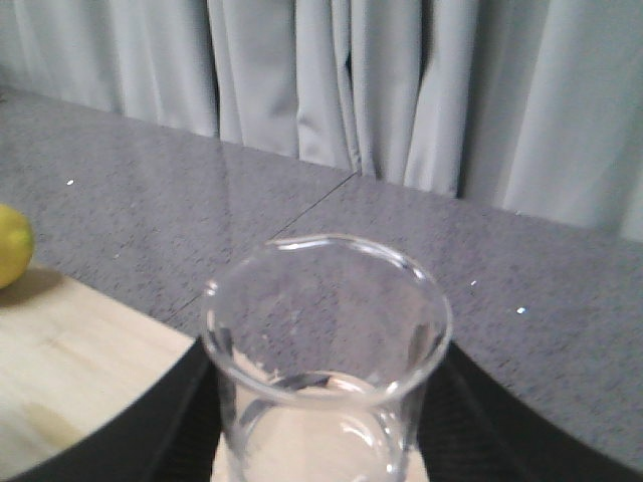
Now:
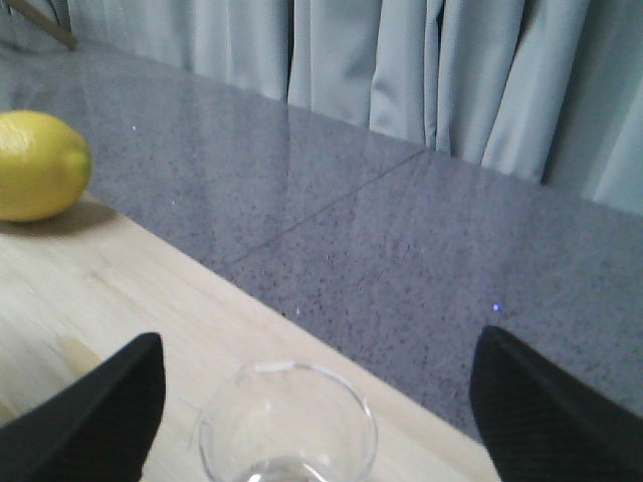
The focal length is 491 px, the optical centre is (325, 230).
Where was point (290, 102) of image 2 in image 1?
[223, 139]
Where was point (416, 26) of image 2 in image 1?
[331, 66]
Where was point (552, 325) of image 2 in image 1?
[469, 330]
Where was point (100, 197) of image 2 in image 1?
[44, 259]
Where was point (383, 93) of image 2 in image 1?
[308, 127]
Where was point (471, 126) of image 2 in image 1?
[391, 150]
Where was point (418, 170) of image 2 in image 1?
[348, 196]
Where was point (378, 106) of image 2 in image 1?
[305, 139]
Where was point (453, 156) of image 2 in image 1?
[378, 179]
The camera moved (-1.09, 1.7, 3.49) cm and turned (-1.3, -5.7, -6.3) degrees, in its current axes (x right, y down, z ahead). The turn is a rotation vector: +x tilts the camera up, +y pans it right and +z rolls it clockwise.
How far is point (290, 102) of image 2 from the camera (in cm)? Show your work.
In image 1: (223, 139)
Lens distortion: small
Corrected for the turn = (223, 139) rotated by (1.3, 5.7, 6.3) degrees = (284, 121)
Parallax in y = 121 − 102 = 19 px
Pixels from centre = 121 − 230 = -109 px
Depth = (focal length × move down − pixels from centre × move ahead) / parallax = (491 × 1.7 − (-109) × 3.49) / 19 = (834.7 − (-380.41)) / 19 = 1215.11 / 19 = 64.0 cm
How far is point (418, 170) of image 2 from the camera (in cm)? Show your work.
In image 1: (348, 196)
Lens distortion: small
Corrected for the turn = (348, 196) rotated by (1.3, 5.7, 6.3) degrees = (402, 190)
Parallax in y = 190 − 170 = 20 px
Pixels from centre = 190 − 230 = -40 px
Depth = (focal length × move down − pixels from centre × move ahead) / parallax = (491 × 1.7 − (-40) × 3.49) / 20 = (834.7 − (-139.6)) / 20 = 974.3 / 20 = 48.7 cm
